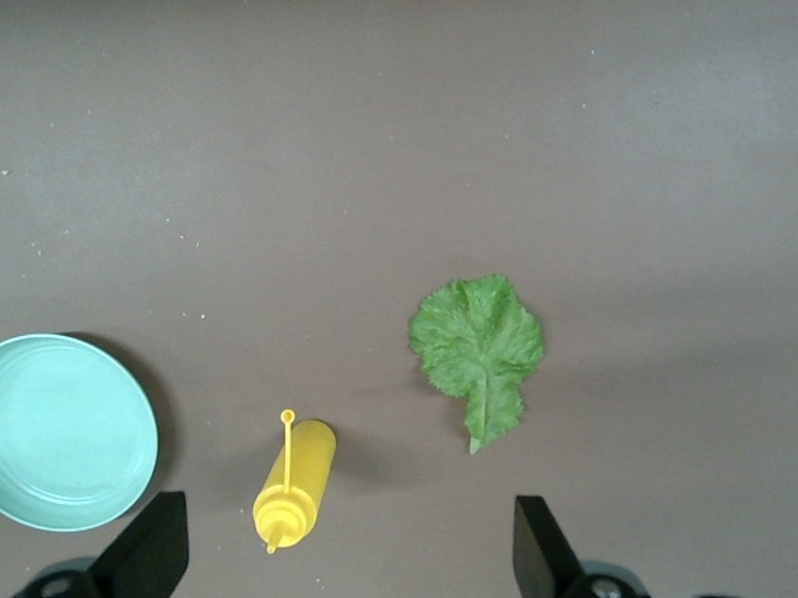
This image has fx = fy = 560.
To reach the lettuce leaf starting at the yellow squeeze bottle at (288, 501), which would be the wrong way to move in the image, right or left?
left
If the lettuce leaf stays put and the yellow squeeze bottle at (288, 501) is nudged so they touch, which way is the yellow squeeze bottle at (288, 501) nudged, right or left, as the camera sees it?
right
